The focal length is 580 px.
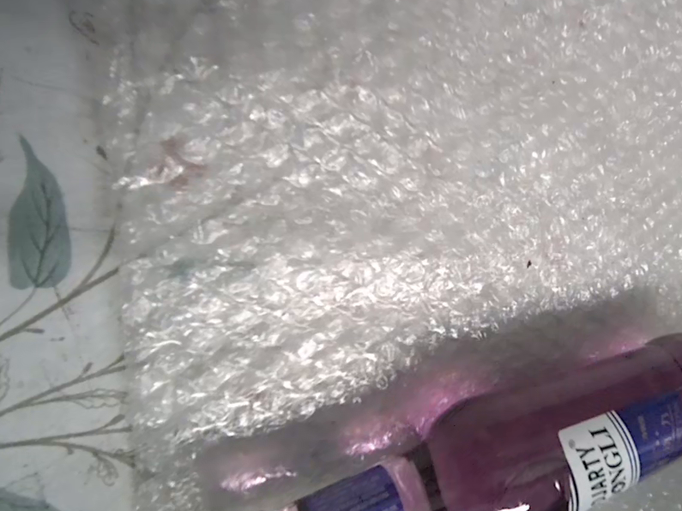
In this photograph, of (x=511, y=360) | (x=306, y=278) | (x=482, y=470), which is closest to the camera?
(x=482, y=470)

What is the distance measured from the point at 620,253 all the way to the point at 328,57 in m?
0.151

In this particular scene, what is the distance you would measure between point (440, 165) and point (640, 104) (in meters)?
0.108

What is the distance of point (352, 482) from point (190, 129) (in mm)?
108

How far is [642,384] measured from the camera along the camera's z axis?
19.6 cm

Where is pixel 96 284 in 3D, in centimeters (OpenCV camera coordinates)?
(-6.2, 0.8, 18.0)

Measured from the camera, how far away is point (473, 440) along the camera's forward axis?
184mm

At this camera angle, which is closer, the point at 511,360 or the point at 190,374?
the point at 190,374

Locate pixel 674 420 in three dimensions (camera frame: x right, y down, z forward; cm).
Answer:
(12.4, 5.8, 19.0)

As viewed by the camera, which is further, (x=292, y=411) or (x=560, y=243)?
(x=560, y=243)

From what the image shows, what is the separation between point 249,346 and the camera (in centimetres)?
19.6

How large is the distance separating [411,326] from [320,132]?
0.232 feet

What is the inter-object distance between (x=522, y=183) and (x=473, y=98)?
3.7cm

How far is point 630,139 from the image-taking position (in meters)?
0.242

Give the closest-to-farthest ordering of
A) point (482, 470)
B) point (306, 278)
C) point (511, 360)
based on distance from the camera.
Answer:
point (482, 470) → point (306, 278) → point (511, 360)

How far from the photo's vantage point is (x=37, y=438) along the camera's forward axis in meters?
0.179

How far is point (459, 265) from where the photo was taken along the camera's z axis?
0.218 m

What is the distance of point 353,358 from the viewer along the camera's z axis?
8.18 inches

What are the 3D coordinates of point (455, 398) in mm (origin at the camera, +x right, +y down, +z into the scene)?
(46, 54, 225)

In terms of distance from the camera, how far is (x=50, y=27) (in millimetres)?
171

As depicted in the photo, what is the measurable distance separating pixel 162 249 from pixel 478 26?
12.6cm

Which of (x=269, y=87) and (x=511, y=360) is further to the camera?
(x=511, y=360)

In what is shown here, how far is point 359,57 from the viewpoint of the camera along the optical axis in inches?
7.72
